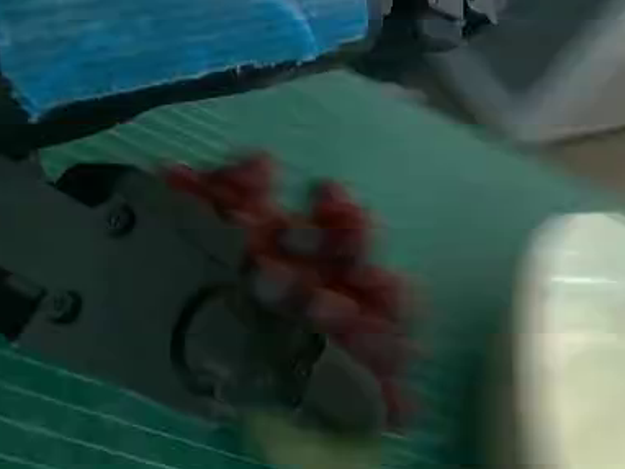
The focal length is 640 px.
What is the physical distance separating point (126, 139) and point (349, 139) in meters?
0.153

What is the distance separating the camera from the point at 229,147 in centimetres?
33.9

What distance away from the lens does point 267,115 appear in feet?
1.228

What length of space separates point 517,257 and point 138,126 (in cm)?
27.1

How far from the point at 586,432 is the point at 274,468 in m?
0.203

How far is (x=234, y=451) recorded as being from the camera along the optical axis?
0.802ft

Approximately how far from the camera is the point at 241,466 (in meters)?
0.243

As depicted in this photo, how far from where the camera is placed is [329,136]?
0.398m

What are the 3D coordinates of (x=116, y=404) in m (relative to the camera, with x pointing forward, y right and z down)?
(0.231, -0.066, 0.057)

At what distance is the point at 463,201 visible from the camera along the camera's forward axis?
44.3cm

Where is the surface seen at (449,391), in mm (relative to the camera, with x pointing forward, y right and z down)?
(325, 69, 79)

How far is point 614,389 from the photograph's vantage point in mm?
371

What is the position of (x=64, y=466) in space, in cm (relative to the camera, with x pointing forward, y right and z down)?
(21.2, -7.6, 7.1)

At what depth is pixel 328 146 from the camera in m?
0.391

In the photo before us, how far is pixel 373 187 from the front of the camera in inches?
15.43

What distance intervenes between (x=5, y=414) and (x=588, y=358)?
300mm

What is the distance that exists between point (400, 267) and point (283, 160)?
8.8cm
